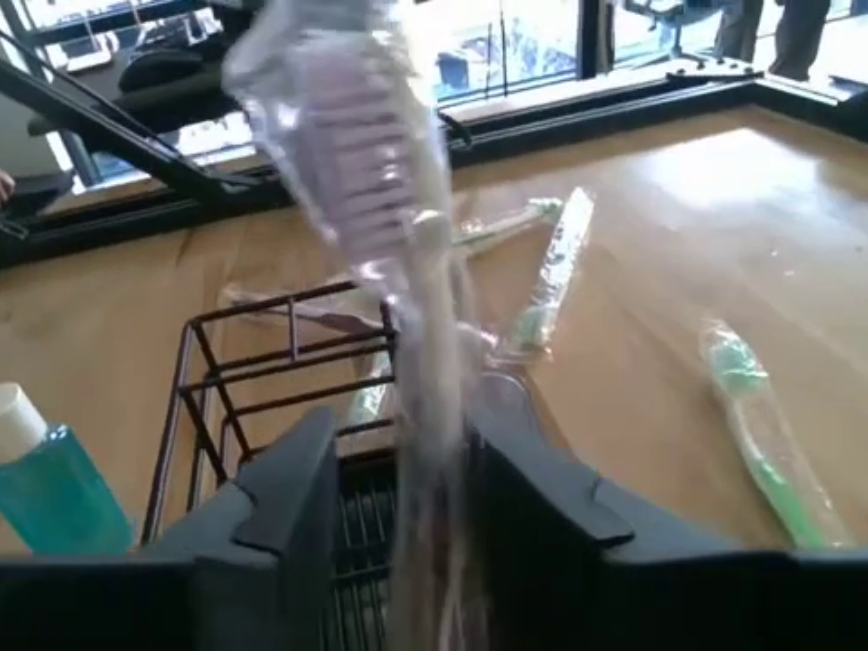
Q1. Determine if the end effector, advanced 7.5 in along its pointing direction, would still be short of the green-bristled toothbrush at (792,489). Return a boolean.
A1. false

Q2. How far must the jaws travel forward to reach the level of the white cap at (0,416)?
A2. That'd be 3.2 in.

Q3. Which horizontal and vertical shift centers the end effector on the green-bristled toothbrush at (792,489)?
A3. 6.0 in right and 3.0 in down in the tool frame.

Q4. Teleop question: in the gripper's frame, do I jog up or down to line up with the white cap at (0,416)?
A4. In gripper coordinates, the vertical direction toward the white cap at (0,416) is down.

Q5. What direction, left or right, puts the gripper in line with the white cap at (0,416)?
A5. Left, that's it.

